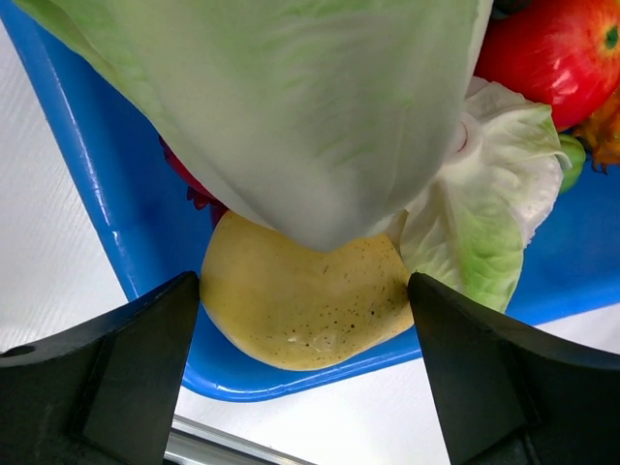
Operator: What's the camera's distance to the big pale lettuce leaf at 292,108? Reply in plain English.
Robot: 7.0 cm from the camera.
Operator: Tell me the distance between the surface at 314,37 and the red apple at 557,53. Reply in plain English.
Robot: ~18.2 cm
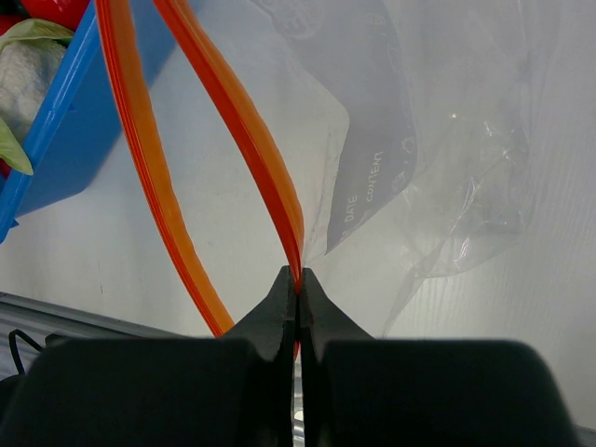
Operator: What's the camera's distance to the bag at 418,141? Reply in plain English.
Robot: 31.3 cm from the camera.
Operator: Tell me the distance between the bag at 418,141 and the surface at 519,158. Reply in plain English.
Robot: ~8.0 cm
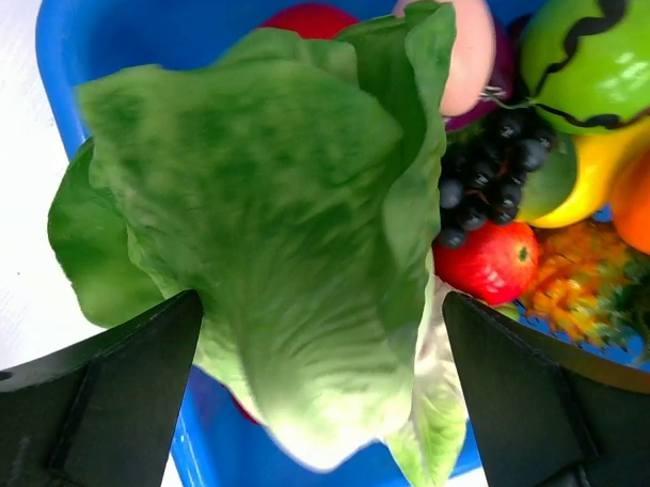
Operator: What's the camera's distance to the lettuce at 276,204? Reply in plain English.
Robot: 12.3 cm from the camera.
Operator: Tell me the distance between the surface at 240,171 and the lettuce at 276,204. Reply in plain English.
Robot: ~1.4 cm
